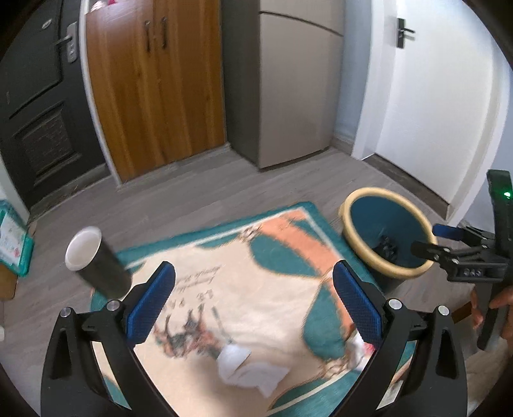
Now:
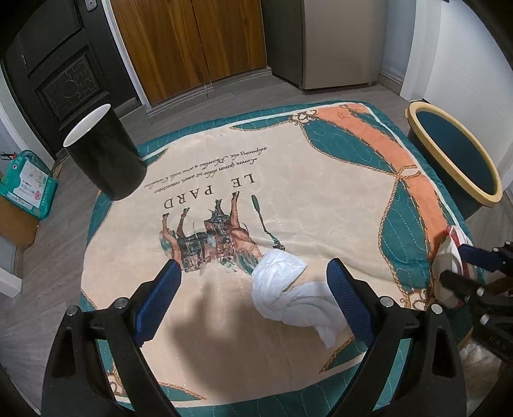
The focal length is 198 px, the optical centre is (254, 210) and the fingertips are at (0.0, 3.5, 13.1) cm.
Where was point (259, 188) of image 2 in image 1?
[217, 301]
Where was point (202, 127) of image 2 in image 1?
[171, 243]
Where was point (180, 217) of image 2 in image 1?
[165, 322]
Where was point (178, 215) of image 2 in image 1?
[163, 320]
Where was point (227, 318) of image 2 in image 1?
[203, 384]
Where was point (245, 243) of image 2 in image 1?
[210, 340]
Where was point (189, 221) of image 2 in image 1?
[172, 325]
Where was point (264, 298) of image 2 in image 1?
[224, 373]
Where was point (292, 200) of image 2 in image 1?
[240, 309]
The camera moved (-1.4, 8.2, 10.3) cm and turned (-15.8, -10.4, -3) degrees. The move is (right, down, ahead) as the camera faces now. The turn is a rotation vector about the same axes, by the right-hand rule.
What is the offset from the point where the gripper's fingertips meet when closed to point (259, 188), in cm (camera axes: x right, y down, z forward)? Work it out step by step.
In image 1: (217, 301)
Lens distortion: too large to triangulate
Estimated depth ≈ 21.3 cm
Right of the camera = (x - centre x) * depth / focal length = (259 - 254) * 21.3 / 198 = 0.5 cm
Down from the camera = (y - centre y) * depth / focal length = (188 - 210) * 21.3 / 198 = -2.4 cm
From the fingertips = (right, down, depth) - fingertips = (0.5, -2.4, 21.3) - (0.0, 3.5, 13.1) = (0.5, -5.9, 8.2) cm
Would the fingertips close on that exact spot? no
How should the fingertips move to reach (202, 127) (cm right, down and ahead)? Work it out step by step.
In image 1: (171, 243)
Lens distortion: too large to triangulate
Estimated depth ≈ 27.7 cm
Right of the camera ≈ -8.0 cm
Down from the camera ≈ -12.7 cm
From the fingertips = (right, down, depth) - fingertips = (-8.0, -12.7, 27.7) - (0.0, 3.5, 13.1) = (-8.0, -16.2, 14.6) cm
Would the fingertips close on that exact spot? no
